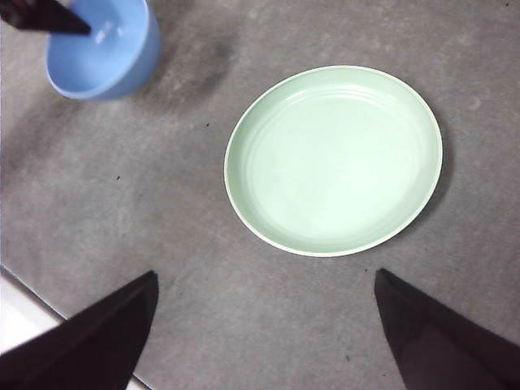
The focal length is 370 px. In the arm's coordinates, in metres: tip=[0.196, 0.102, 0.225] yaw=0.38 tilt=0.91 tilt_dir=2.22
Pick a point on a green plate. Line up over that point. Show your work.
Green plate: at (333, 158)
Going straight down, the gripper lands at: (346, 346)
Error right in the picture ≈ 0.006 m (measured in the arm's xy plane; from this camera angle, the point appears left of the landing spot)
Error up in the picture ≈ 0.170 m
Picture right, in the arm's axes = (cos(yaw), sin(yaw)) = (cos(0.38), sin(0.38)) = (0.929, 0.371)
Picture up, in the arm's axes = (-sin(yaw), cos(yaw)) = (-0.371, 0.929)
Move = error right × picture right + error up × picture up = 0.006 × (0.929, 0.371) + 0.170 × (-0.371, 0.929) = (-0.057, 0.160) m
Target = tip + move = (0.196, 0.102) + (-0.057, 0.160) = (0.139, 0.262) m
Distance to move = √((-0.057)² + 0.160²) = 0.170 m
Already lined up (within 0.02 m)? 0.170 ≥ 0.02, so no
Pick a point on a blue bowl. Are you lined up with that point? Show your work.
Blue bowl: at (101, 45)
Going straight down, the gripper lands at: (346, 346)
Error right in the picture ≈ -0.255 m
Error up in the picture ≈ 0.345 m
Picture right, in the arm's axes = (cos(yaw), sin(yaw)) = (cos(0.38), sin(0.38)) = (0.929, 0.371)
Picture up, in the arm's axes = (-sin(yaw), cos(yaw)) = (-0.371, 0.929)
Move = error right × picture right + error up × picture up = -0.255 × (0.929, 0.371) + 0.345 × (-0.371, 0.929) = (-0.365, 0.226) m
Target = tip + move = (0.196, 0.102) + (-0.365, 0.226) = (-0.169, 0.328) m
Distance to move = √((-0.365)² + 0.226²) = 0.429 m
Lined up (within 0.02 m)? 0.429 ≥ 0.02, so no
